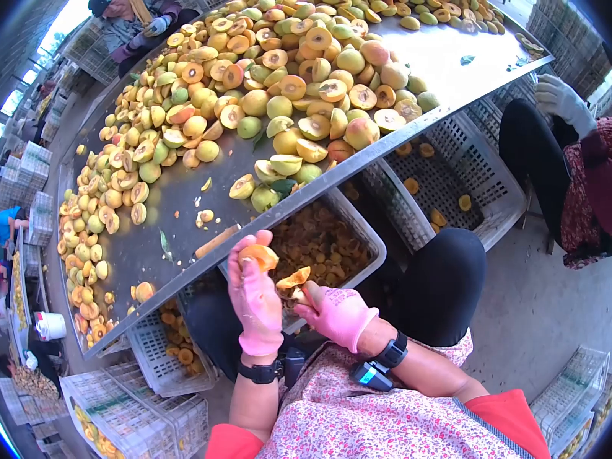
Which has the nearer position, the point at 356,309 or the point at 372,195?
the point at 356,309

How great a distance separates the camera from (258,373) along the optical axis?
0.30 m

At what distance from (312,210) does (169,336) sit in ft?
2.58

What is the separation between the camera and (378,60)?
402 millimetres

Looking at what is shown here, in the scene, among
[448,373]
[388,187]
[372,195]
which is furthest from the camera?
[372,195]

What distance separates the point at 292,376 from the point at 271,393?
48 millimetres

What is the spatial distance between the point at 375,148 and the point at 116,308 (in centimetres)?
79.2

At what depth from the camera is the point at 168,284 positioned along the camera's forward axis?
42.1 cm

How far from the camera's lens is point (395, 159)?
804mm

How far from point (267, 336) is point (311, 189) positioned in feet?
0.80

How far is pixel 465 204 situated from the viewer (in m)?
0.70

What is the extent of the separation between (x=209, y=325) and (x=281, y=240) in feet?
1.44

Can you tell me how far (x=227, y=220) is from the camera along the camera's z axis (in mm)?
470

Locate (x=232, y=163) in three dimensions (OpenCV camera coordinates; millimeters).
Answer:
(-164, -149, 498)

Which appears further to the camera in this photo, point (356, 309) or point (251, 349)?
point (356, 309)

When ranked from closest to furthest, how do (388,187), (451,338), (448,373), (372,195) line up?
(448,373) < (451,338) < (388,187) < (372,195)

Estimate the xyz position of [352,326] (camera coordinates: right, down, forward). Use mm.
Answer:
(68, 141, 319)

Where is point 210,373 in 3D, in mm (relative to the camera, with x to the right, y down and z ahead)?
(-273, 410, 540)

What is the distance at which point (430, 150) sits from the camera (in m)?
0.76

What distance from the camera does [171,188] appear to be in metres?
0.53

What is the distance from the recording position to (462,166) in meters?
0.68

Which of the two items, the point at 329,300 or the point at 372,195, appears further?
the point at 372,195

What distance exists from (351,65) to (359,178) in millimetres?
442
